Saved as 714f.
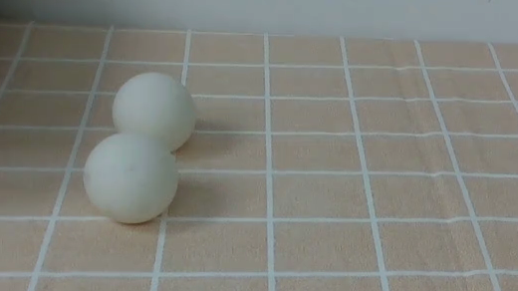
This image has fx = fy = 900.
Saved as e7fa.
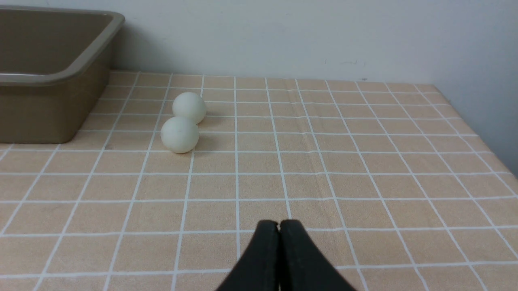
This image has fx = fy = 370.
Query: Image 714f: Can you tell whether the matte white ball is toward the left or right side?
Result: left
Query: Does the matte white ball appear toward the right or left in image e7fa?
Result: left
